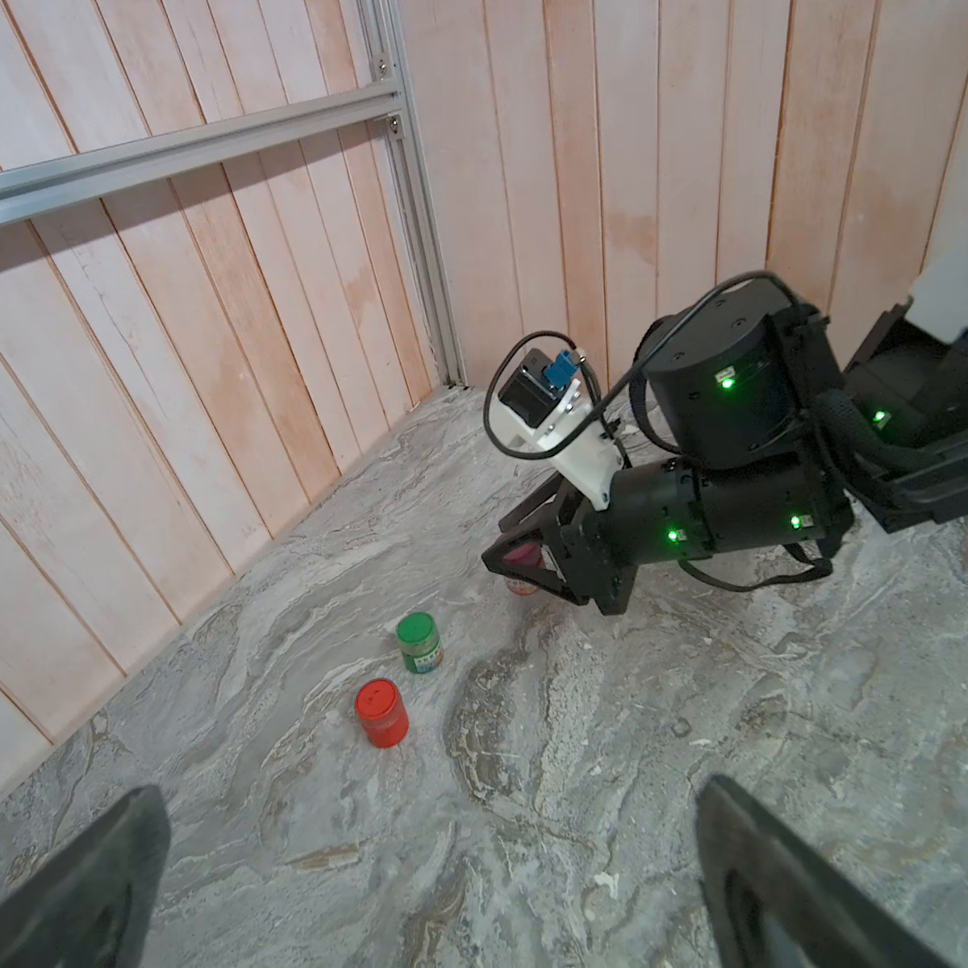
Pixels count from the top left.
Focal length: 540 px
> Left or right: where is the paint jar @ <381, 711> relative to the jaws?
left
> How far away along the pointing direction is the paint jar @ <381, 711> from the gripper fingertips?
212 mm
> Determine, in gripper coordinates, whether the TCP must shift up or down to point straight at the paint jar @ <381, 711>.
down
